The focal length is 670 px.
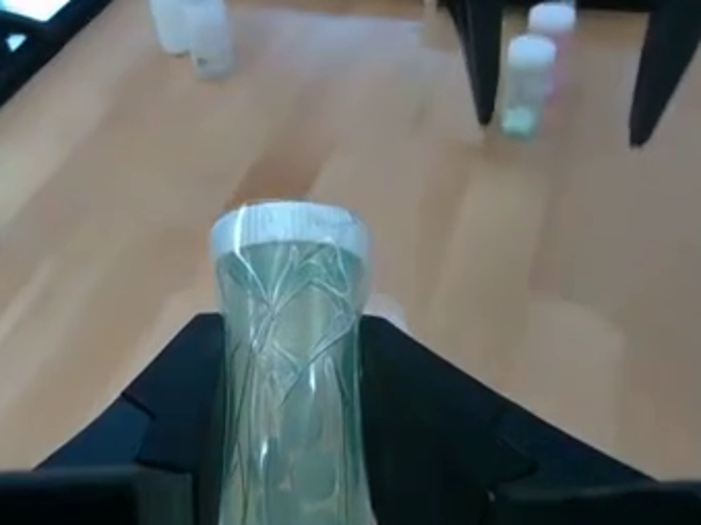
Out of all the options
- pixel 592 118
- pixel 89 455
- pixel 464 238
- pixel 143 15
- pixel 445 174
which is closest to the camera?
pixel 89 455

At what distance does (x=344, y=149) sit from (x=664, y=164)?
19.9cm

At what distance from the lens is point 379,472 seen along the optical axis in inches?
3.47

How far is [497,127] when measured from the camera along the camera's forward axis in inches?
18.96

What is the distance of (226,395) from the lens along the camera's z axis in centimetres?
7.7

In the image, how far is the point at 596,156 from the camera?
45.8 cm

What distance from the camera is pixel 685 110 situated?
1.595ft

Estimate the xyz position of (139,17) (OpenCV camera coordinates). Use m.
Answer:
(-0.203, -0.237, 0.616)

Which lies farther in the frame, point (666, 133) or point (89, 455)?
point (666, 133)

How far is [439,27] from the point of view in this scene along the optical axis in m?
0.572

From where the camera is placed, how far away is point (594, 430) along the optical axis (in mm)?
331

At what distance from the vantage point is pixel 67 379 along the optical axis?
0.350 metres

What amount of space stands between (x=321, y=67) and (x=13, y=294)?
0.984ft

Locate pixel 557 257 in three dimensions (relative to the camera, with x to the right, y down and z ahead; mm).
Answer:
(113, -3, 401)

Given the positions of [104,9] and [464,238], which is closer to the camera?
[464,238]

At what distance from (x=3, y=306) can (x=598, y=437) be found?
1.090ft
